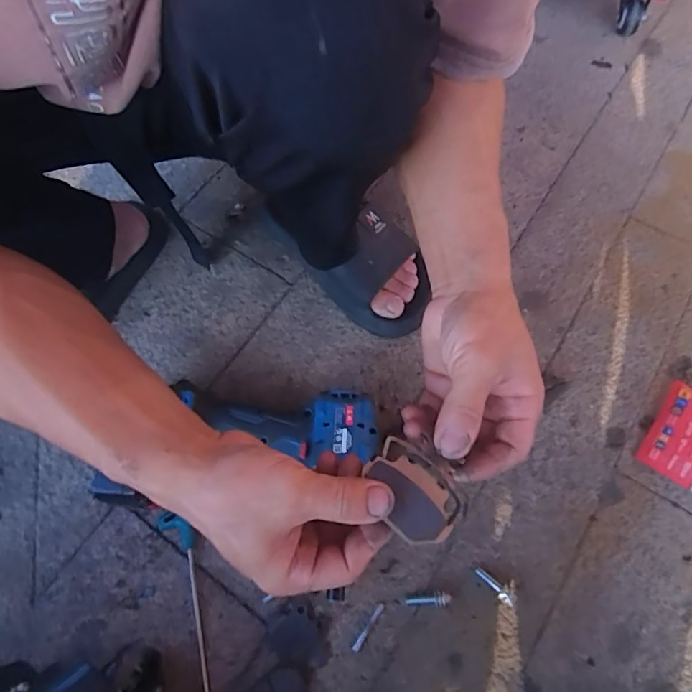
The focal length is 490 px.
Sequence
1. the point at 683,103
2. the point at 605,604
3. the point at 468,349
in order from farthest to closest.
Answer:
the point at 683,103 → the point at 605,604 → the point at 468,349

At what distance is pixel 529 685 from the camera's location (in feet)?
1.380

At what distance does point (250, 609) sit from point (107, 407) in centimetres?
28.0

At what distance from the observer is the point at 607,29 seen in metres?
0.715

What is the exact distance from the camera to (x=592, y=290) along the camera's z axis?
0.555 m

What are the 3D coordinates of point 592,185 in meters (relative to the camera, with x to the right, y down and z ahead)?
(0.317, -0.206, 0.610)

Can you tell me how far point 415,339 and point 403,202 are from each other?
19.4 centimetres

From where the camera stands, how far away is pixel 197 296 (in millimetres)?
599

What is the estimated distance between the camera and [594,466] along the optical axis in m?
0.484

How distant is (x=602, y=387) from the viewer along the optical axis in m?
0.512

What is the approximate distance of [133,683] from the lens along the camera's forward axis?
395 millimetres

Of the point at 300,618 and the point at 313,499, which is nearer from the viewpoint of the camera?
the point at 313,499

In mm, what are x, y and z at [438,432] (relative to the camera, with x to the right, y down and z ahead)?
(55, 50, 289)

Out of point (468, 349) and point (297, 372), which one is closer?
point (468, 349)

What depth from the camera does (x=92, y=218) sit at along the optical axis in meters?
0.524

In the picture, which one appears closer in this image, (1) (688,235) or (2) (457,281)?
(2) (457,281)

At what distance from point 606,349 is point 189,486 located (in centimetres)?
46.1

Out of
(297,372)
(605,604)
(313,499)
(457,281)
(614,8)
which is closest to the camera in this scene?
(313,499)

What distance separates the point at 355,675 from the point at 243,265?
442 millimetres

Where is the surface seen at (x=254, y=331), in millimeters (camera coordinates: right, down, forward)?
(-106, -18, 574)

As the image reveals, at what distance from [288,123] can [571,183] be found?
1.685 feet

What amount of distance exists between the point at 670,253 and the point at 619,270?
0.068 m

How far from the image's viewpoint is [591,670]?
421 mm
